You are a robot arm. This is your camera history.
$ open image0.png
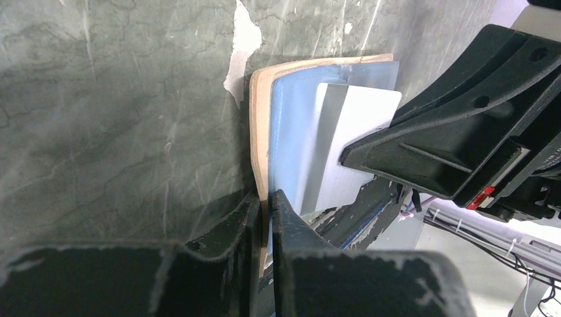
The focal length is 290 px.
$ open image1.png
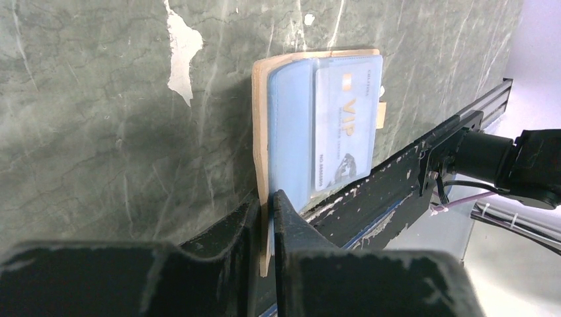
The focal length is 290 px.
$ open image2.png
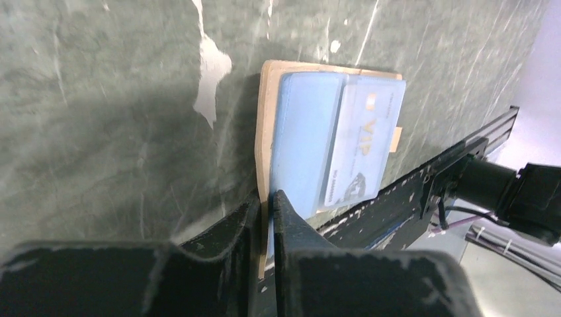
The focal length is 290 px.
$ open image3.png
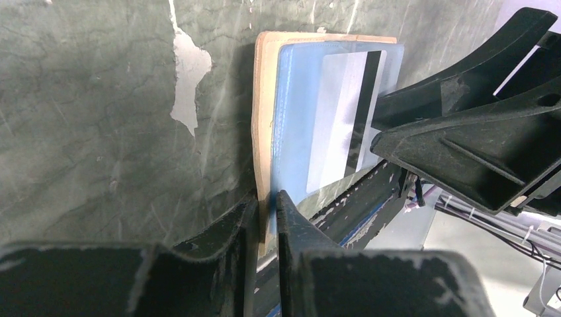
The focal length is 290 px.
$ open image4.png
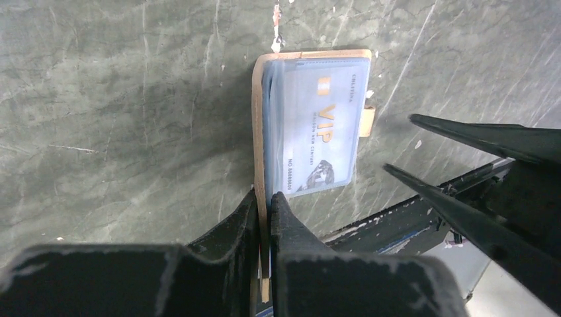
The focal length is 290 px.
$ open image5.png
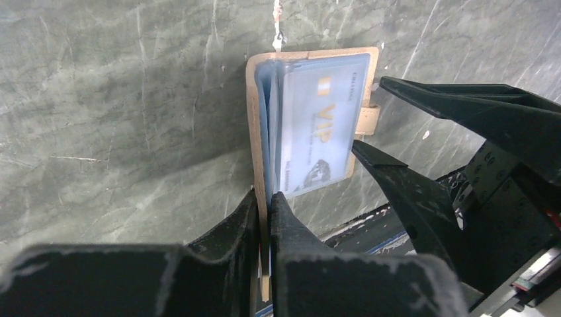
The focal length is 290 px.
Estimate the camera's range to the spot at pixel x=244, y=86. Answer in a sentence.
Relative to the camera, the spot at pixel x=244, y=86 sits at a depth of 15.6 cm.
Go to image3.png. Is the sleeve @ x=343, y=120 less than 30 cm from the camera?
Yes.
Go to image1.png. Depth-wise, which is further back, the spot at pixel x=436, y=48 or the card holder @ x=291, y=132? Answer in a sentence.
Of the spot at pixel x=436, y=48 and the card holder @ x=291, y=132, the one sitting further away is the spot at pixel x=436, y=48.
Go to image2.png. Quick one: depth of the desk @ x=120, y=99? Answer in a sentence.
From where the picture was taken, the desk @ x=120, y=99 is about 10.5 cm away.
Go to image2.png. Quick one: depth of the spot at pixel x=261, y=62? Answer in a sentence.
The spot at pixel x=261, y=62 has a depth from the camera of 13.9 cm.
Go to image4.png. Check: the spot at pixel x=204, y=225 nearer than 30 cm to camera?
Yes.
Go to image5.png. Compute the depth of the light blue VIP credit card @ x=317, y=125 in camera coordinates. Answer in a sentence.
The distance from the camera to the light blue VIP credit card @ x=317, y=125 is 18.4 cm.
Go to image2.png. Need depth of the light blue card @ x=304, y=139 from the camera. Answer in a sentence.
The range from the camera to the light blue card @ x=304, y=139 is 16.2 cm.
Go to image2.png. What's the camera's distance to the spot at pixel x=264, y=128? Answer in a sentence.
The spot at pixel x=264, y=128 appears at a camera distance of 13.9 cm.
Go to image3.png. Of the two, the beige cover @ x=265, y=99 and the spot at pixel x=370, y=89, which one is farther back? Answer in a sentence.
When the beige cover @ x=265, y=99 and the spot at pixel x=370, y=89 are compared by camera distance, the farther is the spot at pixel x=370, y=89.
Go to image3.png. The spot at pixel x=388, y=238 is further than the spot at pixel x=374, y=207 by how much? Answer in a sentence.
Depth-wise, the spot at pixel x=388, y=238 exceeds the spot at pixel x=374, y=207 by 11.0 cm.
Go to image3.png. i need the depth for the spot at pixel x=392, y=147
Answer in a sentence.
Seen from the camera, the spot at pixel x=392, y=147 lies at a depth of 15.7 cm.
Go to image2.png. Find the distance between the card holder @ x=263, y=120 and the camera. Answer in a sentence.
The card holder @ x=263, y=120 has a depth from the camera of 13.7 cm.
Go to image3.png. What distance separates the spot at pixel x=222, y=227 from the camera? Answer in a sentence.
The spot at pixel x=222, y=227 lies at roughly 9.2 cm from the camera.
